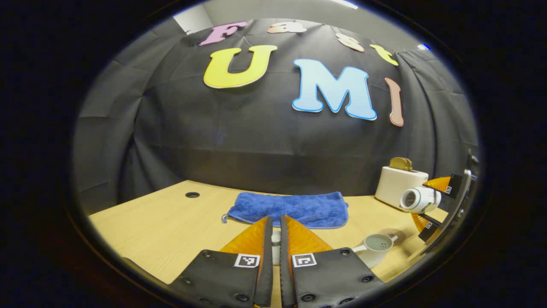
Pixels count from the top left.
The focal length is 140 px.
Prompt: is the spot at [195, 219] more distant from the lens than the spot at [288, 143]
A. No
B. Yes
Response: A

Prompt: Can you estimate how far the spot at [348, 79] is from the spot at [305, 150]?
A. 889 mm
B. 478 mm
Response: B

Prompt: The spot at [173, 105] — depth?
A. 239 mm
B. 110 mm
C. 1126 mm
D. 519 mm
Response: D

Prompt: Estimate how far from the lens the spot at [305, 150] is.
A. 578 mm
B. 1113 mm
C. 300 mm
D. 2143 mm
Response: A

Prompt: Find the distance between the spot at [348, 79] and the camera.
A. 2214 mm
B. 4582 mm
C. 1070 mm
D. 517 mm
Response: D

Prompt: Can you estimate how far the spot at [338, 81] is from the spot at [195, 219]?
A. 843 mm
B. 1723 mm
Response: A

